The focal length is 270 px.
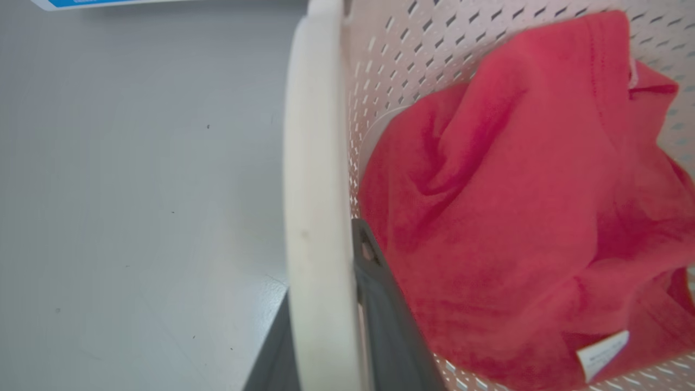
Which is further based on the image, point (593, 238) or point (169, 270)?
point (169, 270)

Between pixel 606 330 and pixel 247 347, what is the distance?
0.218 metres

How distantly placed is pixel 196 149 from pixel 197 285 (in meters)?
0.105

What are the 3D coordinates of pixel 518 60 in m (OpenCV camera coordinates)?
(0.086, -0.063, 0.127)

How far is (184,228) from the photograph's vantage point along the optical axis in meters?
0.202

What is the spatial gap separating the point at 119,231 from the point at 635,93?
0.348 m

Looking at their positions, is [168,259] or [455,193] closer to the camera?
[455,193]

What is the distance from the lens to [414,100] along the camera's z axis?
0.170 meters

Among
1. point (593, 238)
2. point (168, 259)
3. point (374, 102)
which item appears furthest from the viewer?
point (168, 259)

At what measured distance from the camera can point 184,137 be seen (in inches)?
8.01

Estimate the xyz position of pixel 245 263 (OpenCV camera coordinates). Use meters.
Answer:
(-0.076, 0.058, 0.199)

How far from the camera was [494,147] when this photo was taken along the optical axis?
4.95 inches

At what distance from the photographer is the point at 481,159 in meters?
0.131

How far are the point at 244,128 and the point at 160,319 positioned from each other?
0.161m

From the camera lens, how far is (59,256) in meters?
0.195

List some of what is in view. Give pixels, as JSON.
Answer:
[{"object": "white handle", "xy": [315, 190]}, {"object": "blue-and-white strip", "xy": [81, 3]}]

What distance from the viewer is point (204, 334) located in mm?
197

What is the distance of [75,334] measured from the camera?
0.648ft
